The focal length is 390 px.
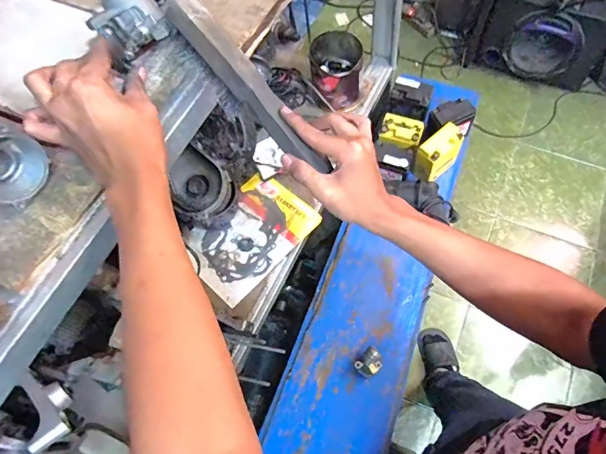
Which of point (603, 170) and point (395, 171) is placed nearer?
point (395, 171)

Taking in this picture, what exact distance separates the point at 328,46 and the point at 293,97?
6.87 inches

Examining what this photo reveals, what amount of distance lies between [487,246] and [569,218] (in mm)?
1315

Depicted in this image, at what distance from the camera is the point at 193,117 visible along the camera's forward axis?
443 mm

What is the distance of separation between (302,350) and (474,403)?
1.317ft

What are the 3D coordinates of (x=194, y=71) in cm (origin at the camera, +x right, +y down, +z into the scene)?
(-11.1, -16.4, 44.0)

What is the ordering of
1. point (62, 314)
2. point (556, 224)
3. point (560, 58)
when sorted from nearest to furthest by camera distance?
point (62, 314) < point (556, 224) < point (560, 58)

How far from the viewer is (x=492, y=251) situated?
0.386 meters

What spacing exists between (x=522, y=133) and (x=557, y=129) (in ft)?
0.489

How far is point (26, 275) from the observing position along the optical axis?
1.222 feet

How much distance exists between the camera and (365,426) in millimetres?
798

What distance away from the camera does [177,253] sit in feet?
1.142

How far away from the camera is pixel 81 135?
365mm

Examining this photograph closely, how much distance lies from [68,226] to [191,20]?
0.229 m

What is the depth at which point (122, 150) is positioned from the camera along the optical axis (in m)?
0.365

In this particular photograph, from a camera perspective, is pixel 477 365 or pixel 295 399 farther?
pixel 477 365

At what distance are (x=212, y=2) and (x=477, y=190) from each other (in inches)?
52.02

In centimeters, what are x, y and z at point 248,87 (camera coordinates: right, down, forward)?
(-5.2, -13.9, 41.0)

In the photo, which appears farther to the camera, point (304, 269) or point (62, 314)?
point (304, 269)

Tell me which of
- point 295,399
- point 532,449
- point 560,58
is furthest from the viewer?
point 560,58

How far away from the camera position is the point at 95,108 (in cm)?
35.9

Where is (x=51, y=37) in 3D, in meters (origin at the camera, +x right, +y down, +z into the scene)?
(-0.287, -0.218, 0.506)

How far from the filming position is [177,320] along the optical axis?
0.312 m
